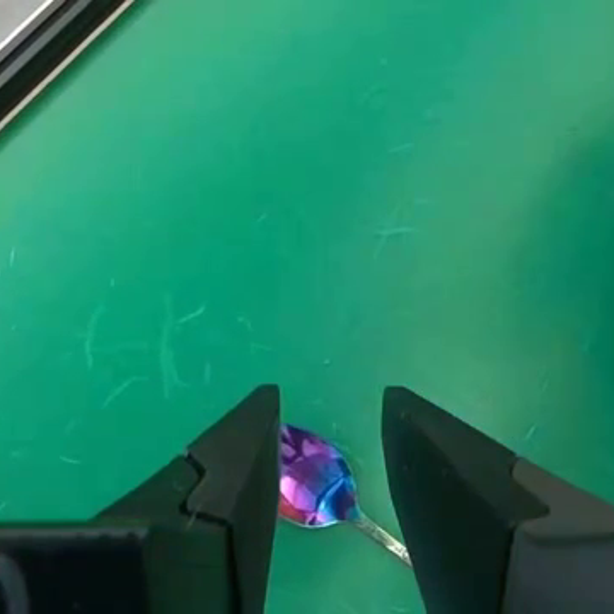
The forward offset of the purple-ended spoon from the gripper's fingertips along the gripper's axis is 12.0 centimetres.
For pointing at the purple-ended spoon, the required shift in the wrist image is down.
